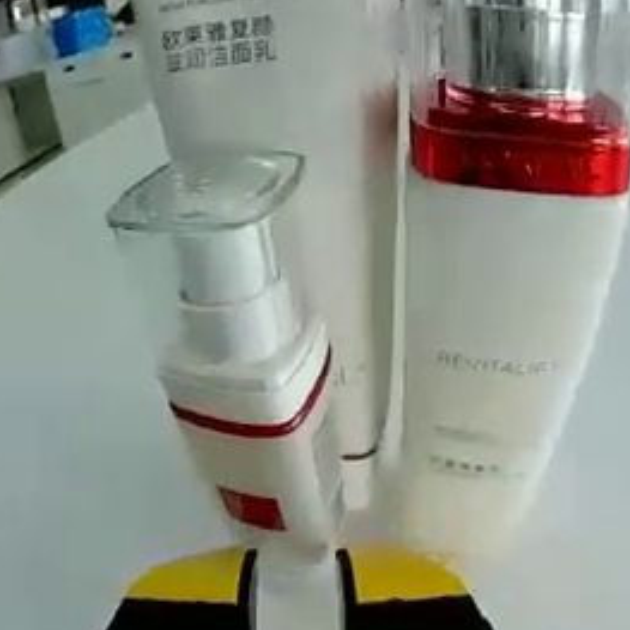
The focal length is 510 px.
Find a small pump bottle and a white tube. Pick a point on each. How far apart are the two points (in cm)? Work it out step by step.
Small pump bottle: pixel (245, 401), depth ≈ 8.6 cm
White tube: pixel (274, 51), depth ≈ 7.9 cm
Difference in the image plane ≈ 6.1 cm
Depth difference = 8.6 - 7.9 = 0.7 cm
Straight-line distance = sqrt(difference in the image plane^2 + depth difference^2) = sqrt(6.1^2 + 0.7^2) = 6.1 cm
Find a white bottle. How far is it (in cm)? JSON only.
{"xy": [513, 219], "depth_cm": 7.1}
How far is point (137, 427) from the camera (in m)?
0.199
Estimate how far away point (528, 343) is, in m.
0.084
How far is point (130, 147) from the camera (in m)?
0.523
